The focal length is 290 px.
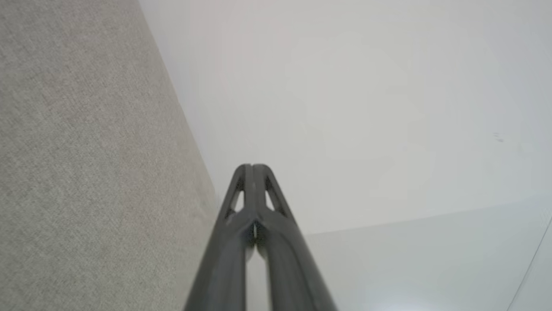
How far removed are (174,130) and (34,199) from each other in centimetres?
19.0

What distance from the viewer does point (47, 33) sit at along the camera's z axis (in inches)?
6.90

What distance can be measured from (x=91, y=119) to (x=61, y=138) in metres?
0.031

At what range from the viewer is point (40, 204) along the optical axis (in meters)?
0.161

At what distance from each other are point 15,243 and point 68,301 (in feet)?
0.170

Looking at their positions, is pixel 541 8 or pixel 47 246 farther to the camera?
pixel 541 8

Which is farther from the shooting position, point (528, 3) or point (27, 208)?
point (528, 3)

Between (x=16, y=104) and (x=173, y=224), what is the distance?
0.182m

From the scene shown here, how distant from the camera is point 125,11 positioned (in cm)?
27.4

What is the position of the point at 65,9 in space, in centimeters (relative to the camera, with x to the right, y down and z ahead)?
(-15.7, -10.9, 19.4)

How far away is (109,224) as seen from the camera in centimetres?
21.1

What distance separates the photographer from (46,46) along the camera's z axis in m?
0.174

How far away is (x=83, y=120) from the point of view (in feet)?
0.652

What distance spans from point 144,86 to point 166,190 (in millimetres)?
110

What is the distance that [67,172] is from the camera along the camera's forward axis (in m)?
0.181

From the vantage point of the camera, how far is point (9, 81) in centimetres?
14.8

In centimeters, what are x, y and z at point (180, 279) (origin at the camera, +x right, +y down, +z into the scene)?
(-9.5, 12.3, 29.3)

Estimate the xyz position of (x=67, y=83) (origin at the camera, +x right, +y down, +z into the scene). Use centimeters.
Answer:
(-14.6, -5.0, 18.8)

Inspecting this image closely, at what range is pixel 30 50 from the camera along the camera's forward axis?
0.162 meters

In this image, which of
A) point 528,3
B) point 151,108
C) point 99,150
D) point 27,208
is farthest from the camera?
point 528,3

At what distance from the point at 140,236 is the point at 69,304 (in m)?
0.074

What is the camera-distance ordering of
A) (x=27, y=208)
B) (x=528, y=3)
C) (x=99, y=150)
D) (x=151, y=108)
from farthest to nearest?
(x=528, y=3) > (x=151, y=108) > (x=99, y=150) > (x=27, y=208)

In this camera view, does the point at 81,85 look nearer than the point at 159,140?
Yes
